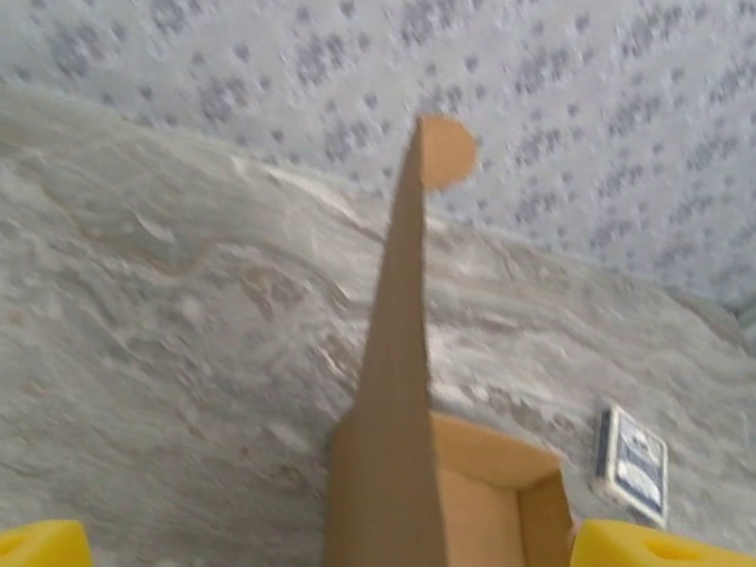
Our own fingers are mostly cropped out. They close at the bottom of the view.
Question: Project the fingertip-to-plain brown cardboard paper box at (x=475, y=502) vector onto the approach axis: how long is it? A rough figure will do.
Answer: 28cm

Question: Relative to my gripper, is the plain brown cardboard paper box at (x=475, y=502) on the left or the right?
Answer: Right

